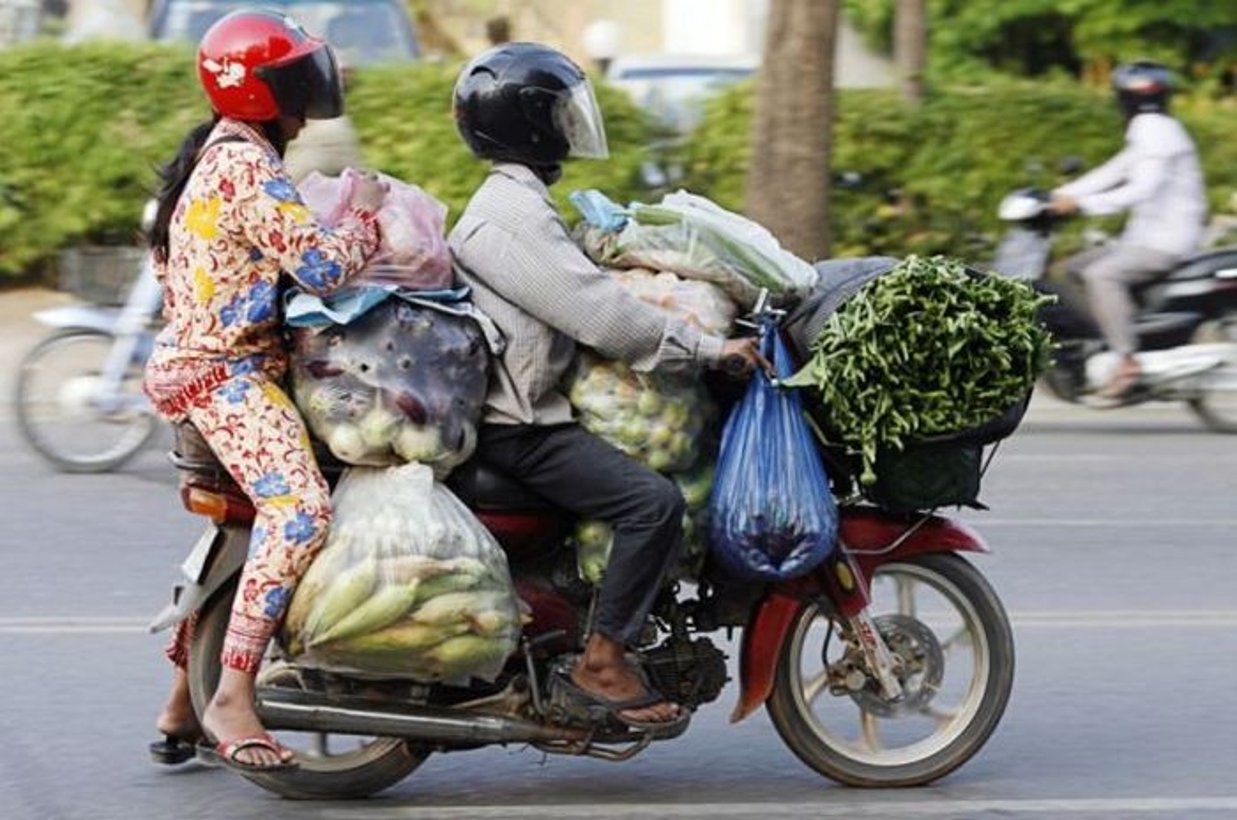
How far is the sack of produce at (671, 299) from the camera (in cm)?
1009.2
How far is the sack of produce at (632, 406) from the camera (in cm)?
1005.2
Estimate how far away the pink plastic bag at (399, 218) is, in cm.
986.9
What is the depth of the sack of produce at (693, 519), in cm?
1013.9
